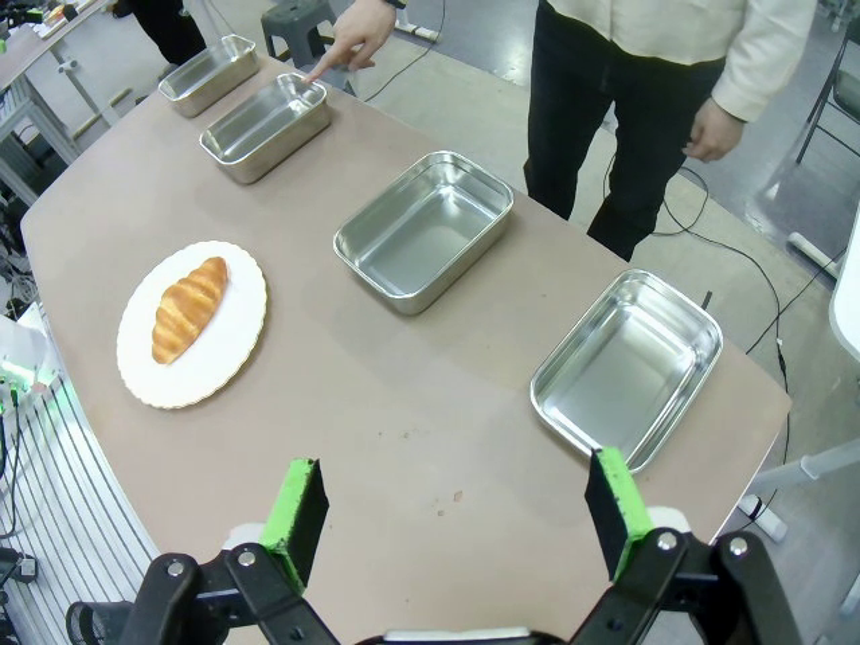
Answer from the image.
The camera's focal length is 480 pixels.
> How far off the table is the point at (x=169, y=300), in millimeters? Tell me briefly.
It's 48 millimetres up.
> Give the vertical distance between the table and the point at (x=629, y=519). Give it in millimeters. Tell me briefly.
Its height is 350 millimetres.
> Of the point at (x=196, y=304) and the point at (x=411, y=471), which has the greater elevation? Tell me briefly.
It's the point at (x=196, y=304).
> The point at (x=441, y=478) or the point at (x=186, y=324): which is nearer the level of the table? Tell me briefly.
The point at (x=441, y=478) is lower.
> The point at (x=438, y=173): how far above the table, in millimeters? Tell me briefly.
It's 34 millimetres up.
